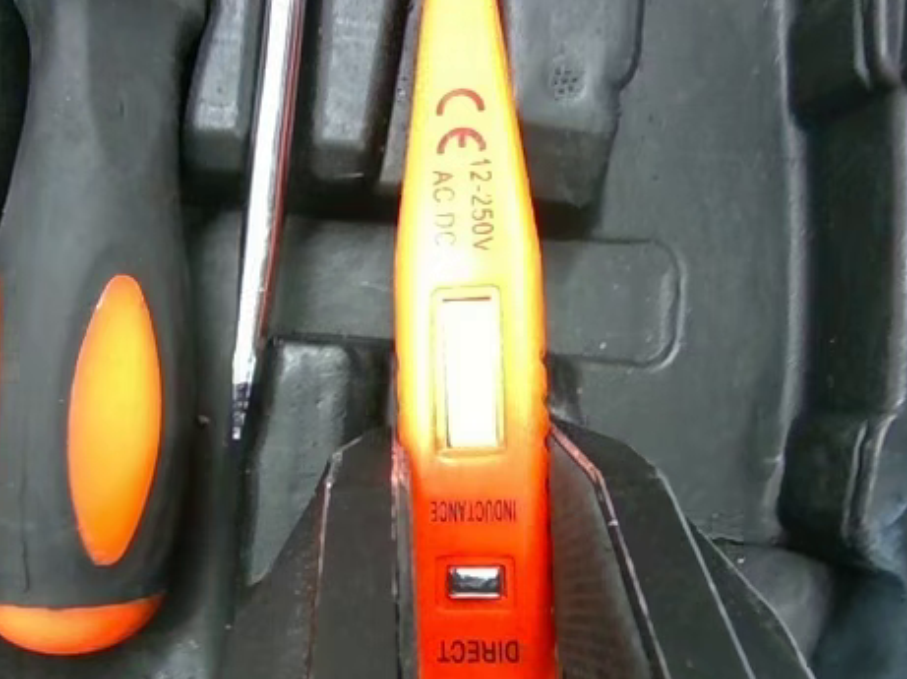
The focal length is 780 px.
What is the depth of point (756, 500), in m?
0.118
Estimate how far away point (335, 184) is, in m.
0.103
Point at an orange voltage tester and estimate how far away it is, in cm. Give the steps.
Location: (467, 239)
Edges: (396, 362), (545, 357)
Size in pixels = √((545 − 396)² + (362 − 357)²) = 149 px
Physical size ≈ 1.8 cm
Distance from the camera = focal length × physical size / size in pixels = 780 × 1.8 / 149 = 9.4 cm
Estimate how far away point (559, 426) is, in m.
0.097
